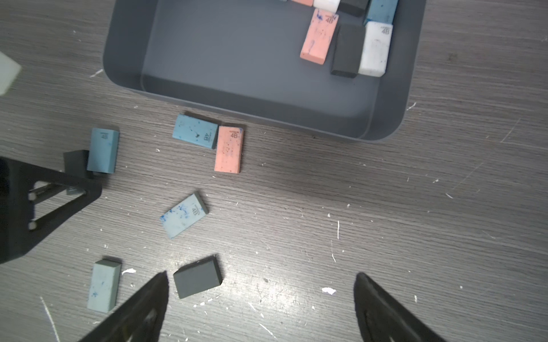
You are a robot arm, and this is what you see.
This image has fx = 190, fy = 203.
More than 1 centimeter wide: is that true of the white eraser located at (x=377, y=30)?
Yep.
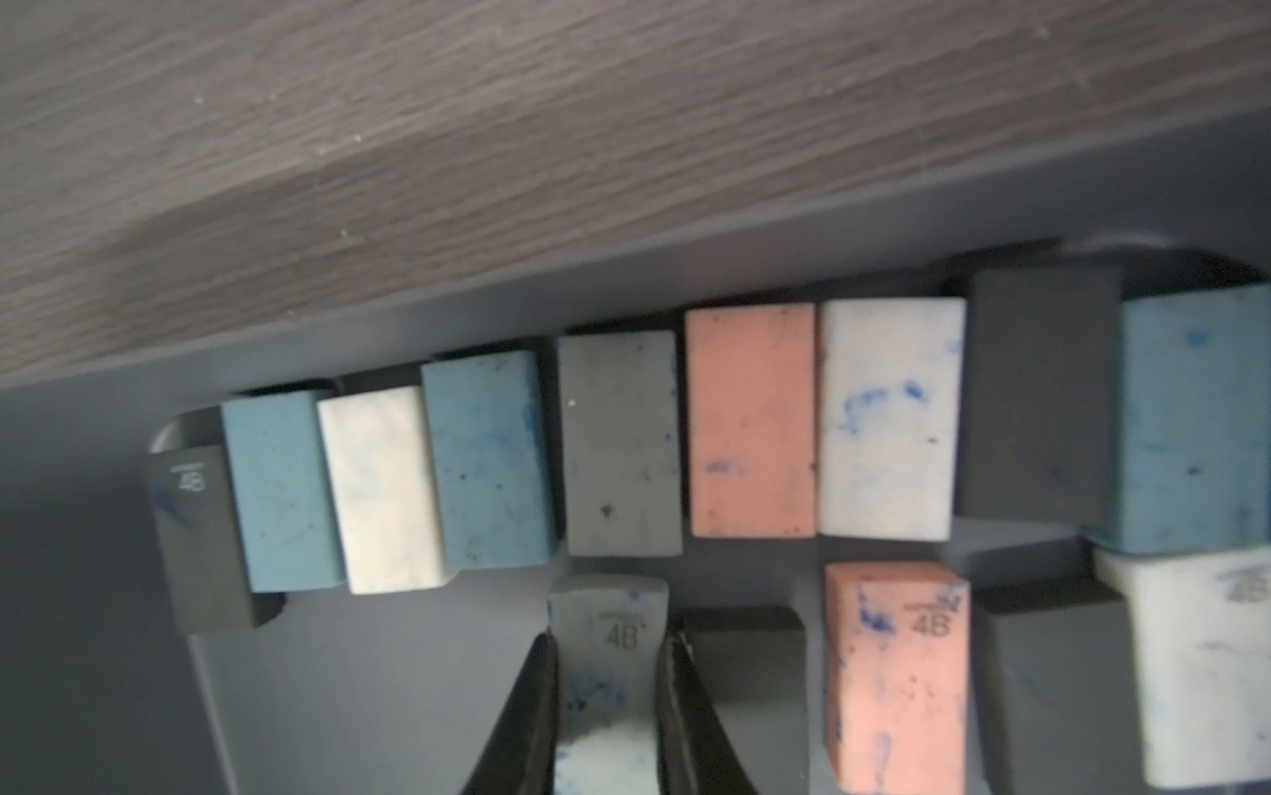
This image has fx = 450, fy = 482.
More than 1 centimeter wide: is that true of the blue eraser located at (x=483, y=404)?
Yep.
